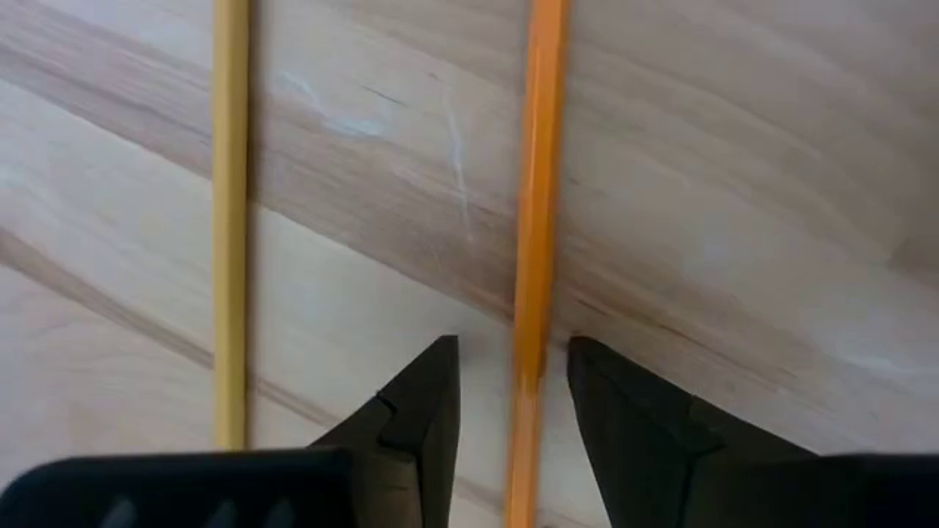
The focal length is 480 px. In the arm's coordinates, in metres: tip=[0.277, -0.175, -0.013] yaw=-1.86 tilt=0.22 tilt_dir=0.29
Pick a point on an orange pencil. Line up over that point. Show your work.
Orange pencil: pixel (530, 248)
Going straight down, the gripper lands at: (517, 351)
Gap right in the picture ~ 0.002 m
Gap up in the picture ~ 0.025 m
Picture right, in the arm's axes = (cos(yaw), sin(yaw)) = (cos(-1.86), sin(-1.86)) = (-0.285, -0.958)
Picture up, in the arm's axes = (-sin(yaw), cos(yaw)) = (0.958, -0.285)
Move = gap right * picture right + gap up * picture up = 0.002 * (-0.285, -0.958) + 0.025 * (0.958, -0.285) = (0.023, -0.009) m
Target = tip + move = (0.277, -0.175) + (0.023, -0.009) = (0.300, -0.184) m
Distance to move = sqrt(0.023**2 + (-0.009)**2) = 0.025 m
Lined up already (within 0.02 m)? 0.025 >= 0.02, so no
